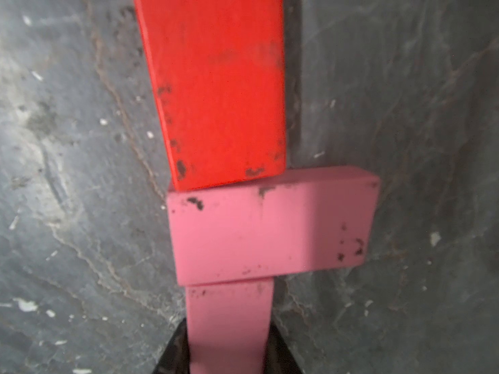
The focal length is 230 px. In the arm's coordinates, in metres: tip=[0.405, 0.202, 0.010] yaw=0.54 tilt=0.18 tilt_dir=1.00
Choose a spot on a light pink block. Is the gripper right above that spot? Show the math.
Light pink block: at (229, 309)
Spot straight below the gripper: (230, 333)
Error right in the image ≈ -0.003 m
Error up in the image ≈ 0.028 m
Image right, in the arm's axes = (cos(yaw), sin(yaw)) = (cos(0.54), sin(0.54)) = (0.858, 0.514)
Image up, in the arm's axes = (-sin(yaw), cos(yaw)) = (-0.514, 0.858)
Move = error right × image right + error up × image up = -0.003 × (0.858, 0.514) + 0.028 × (-0.514, 0.858) = (-0.017, 0.022) m
Target = tip + move = (0.405, 0.202) + (-0.017, 0.022) = (0.388, 0.224) m
Distance to move = √((-0.017)² + 0.022²) = 0.028 m
Lined up (within 0.02 m)? 0.028 ≥ 0.02, so no
